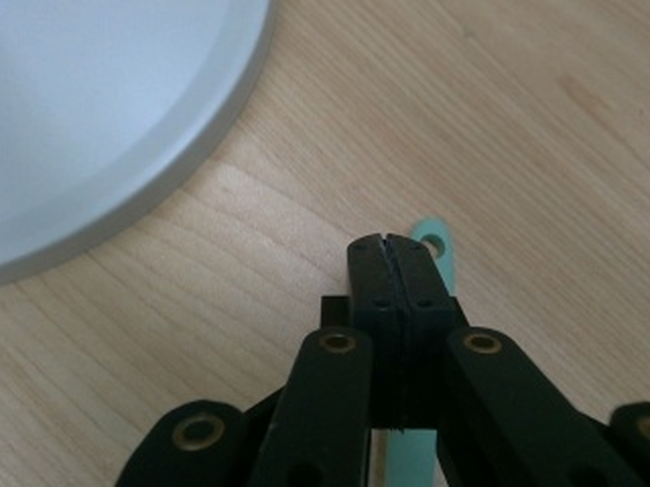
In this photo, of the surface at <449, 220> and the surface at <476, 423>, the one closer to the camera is the surface at <476, 423>.
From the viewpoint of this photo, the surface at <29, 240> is 11.6 cm away.
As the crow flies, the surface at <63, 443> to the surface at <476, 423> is 10.4 cm.
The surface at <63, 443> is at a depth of 11.2 cm.
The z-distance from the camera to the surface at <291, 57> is 14.3 cm.
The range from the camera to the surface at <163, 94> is 12.7 cm.
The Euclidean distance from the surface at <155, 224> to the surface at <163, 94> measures 3.7 cm.
